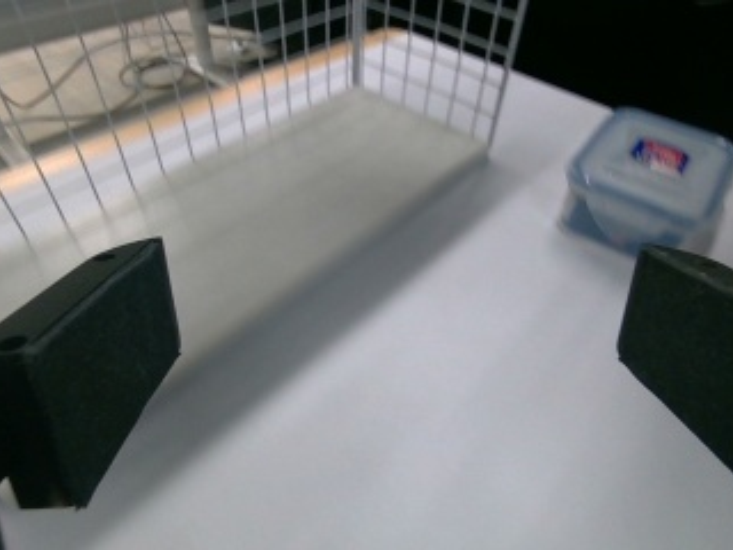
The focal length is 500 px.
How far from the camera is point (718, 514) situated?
9.06 inches

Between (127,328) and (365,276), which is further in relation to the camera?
(365,276)

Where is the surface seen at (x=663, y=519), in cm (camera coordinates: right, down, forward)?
(13.6, 11.2, 22.7)

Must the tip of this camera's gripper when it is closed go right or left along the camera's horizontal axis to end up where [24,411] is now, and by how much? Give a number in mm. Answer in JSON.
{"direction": "left", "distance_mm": 52}

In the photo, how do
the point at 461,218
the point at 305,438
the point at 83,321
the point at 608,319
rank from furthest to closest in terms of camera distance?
the point at 461,218 → the point at 608,319 → the point at 305,438 → the point at 83,321

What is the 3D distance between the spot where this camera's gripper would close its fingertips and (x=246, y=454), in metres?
0.166

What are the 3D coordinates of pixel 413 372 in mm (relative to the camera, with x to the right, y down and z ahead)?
(26, 54, 275)

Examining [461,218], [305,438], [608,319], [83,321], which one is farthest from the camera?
[461,218]

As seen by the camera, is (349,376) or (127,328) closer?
(127,328)

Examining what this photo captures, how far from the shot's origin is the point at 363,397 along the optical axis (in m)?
0.262

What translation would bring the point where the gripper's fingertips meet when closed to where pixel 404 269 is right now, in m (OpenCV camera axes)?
(0.016, -0.006, 0.219)

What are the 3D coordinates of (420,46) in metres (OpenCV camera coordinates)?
(0.063, -0.267, 0.582)

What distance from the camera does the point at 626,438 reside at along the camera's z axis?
25.4cm

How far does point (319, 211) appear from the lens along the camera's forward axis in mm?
344

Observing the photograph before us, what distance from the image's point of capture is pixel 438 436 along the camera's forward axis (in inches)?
9.83

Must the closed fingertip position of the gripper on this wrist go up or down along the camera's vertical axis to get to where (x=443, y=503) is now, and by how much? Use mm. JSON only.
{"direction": "down", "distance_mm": 102}

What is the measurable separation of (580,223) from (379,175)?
0.490 feet

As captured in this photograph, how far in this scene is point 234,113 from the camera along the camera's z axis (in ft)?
1.508

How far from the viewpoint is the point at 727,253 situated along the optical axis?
1.183 ft

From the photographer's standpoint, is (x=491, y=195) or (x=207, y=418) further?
(x=491, y=195)

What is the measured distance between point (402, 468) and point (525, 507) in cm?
5.9

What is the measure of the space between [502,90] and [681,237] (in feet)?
0.552

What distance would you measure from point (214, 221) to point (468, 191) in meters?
0.195

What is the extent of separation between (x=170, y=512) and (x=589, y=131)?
459 millimetres

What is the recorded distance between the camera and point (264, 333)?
28.8 cm

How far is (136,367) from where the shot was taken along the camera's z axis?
0.083 metres
